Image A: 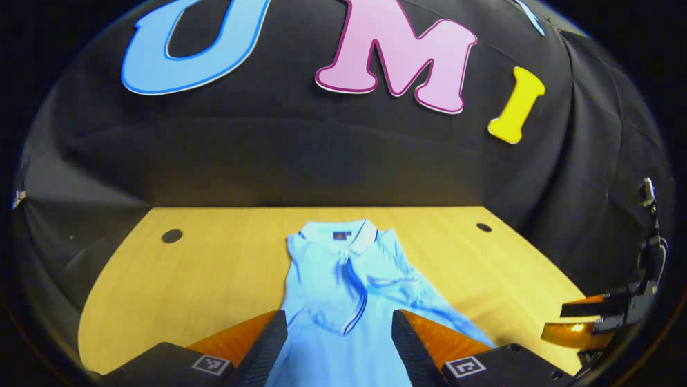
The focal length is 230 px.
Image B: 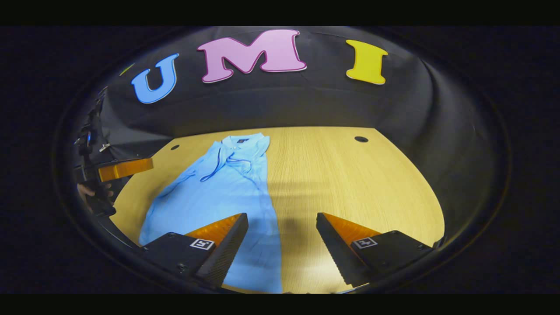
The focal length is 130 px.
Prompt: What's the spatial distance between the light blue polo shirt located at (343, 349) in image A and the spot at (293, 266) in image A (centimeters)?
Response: 17.5

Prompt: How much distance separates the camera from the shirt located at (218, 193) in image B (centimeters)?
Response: 30.9

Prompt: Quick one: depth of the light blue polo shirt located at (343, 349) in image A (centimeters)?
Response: 20.7

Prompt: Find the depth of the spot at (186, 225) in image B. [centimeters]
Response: 22.4

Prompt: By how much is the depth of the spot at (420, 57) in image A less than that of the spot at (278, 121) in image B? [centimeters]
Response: 21.3

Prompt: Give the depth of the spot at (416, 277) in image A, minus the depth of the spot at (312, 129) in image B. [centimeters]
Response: -21.1

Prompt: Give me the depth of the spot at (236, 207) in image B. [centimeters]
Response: 27.4

